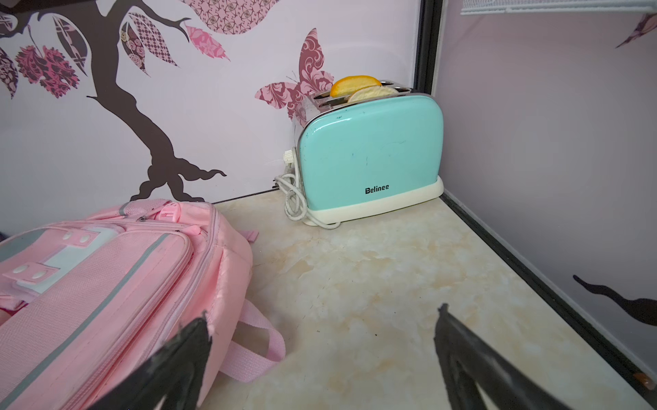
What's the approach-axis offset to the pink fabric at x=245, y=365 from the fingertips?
8.2 centimeters
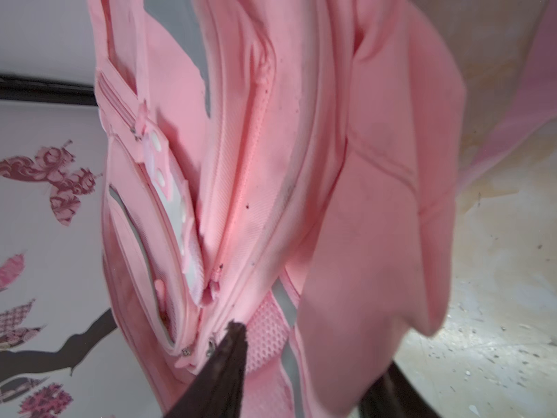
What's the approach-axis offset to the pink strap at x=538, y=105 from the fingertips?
5.9 centimeters
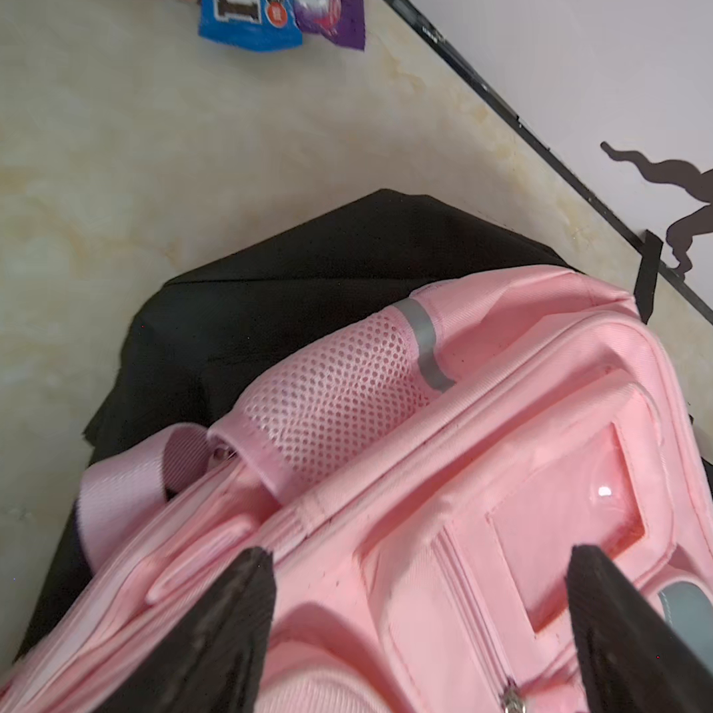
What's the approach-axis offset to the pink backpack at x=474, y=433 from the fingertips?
7.7 centimeters
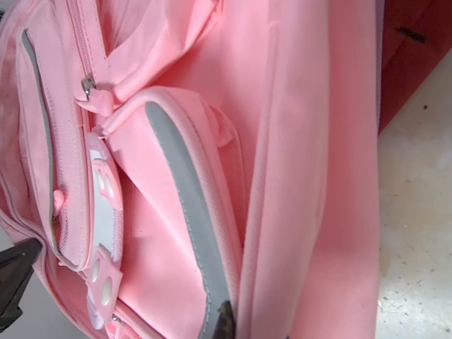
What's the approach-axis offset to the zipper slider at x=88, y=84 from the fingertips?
12.2 centimeters
